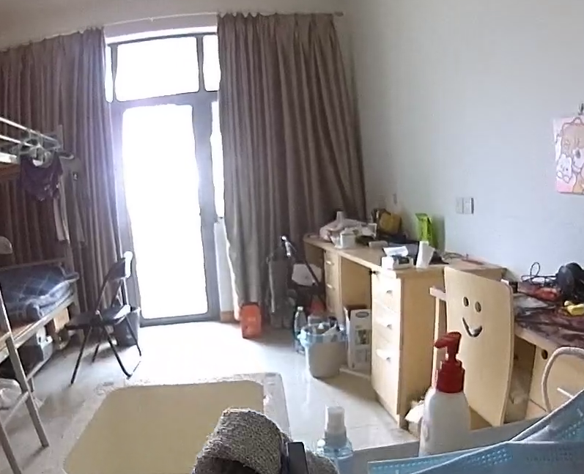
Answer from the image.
Q1. farther from camera: pixel 567,250 than pixel 270,179?
1: Yes 2: No
A1. 2: No

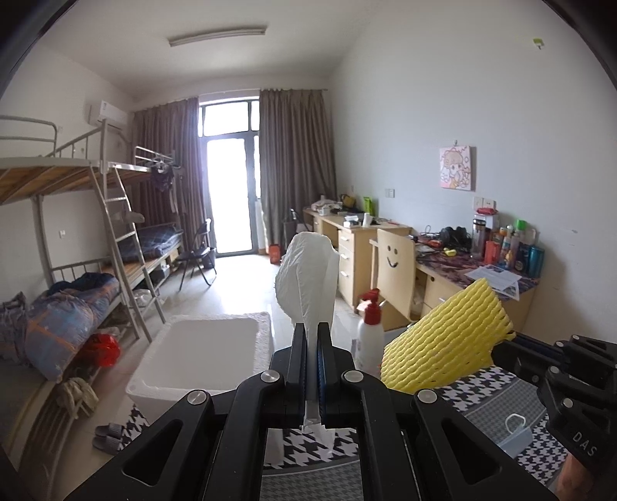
Q2. farther from camera: pixel 508,193 than pixel 172,266?
1: No 2: Yes
A2. 1: No

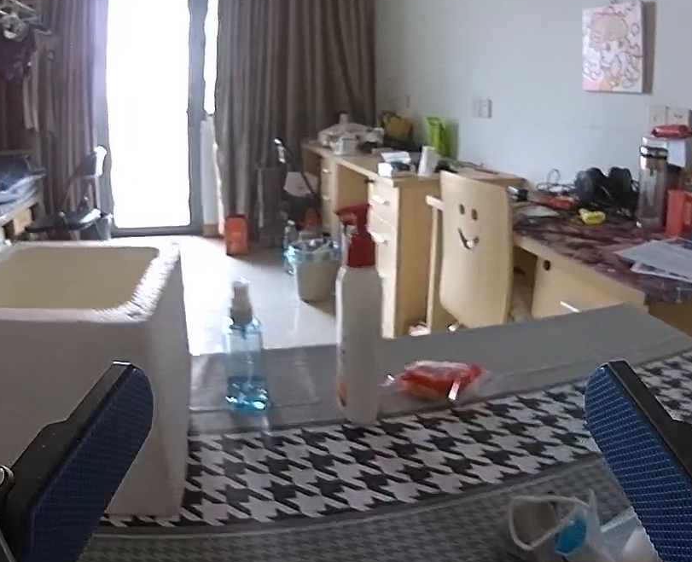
Q3. farther from camera: pixel 567,332 than pixel 590,61?
1: Yes 2: No
A3. 2: No

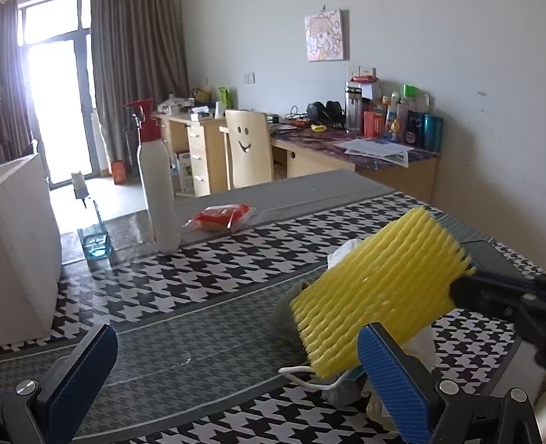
Q4. farther from camera: pixel 229,117 than pixel 213,100?
1: No 2: Yes
A4. 1: No

